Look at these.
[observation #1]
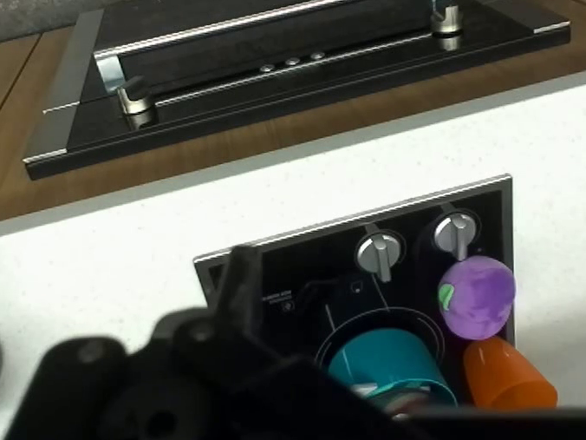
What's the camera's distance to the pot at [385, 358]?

598 mm.

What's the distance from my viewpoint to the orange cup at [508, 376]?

613 mm.

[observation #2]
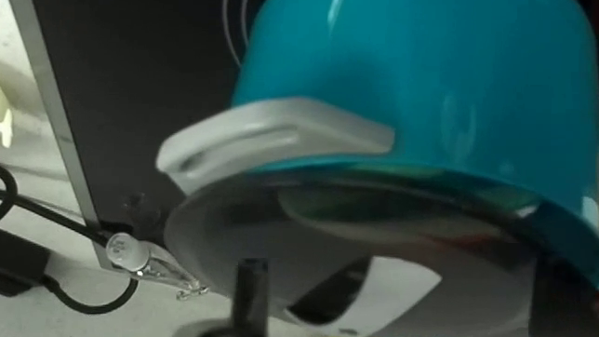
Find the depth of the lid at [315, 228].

165 mm.

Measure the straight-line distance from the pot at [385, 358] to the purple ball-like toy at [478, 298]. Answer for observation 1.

103 mm.

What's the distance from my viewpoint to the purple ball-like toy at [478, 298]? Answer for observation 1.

568 mm.

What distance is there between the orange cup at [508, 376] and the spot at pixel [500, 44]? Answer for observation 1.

332 mm.

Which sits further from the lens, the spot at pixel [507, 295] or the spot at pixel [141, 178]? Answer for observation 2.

The spot at pixel [141, 178].

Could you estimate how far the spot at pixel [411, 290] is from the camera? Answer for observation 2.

182 mm.

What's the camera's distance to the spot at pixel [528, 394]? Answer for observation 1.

635 mm.

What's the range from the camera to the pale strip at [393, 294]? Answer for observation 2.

185 mm.

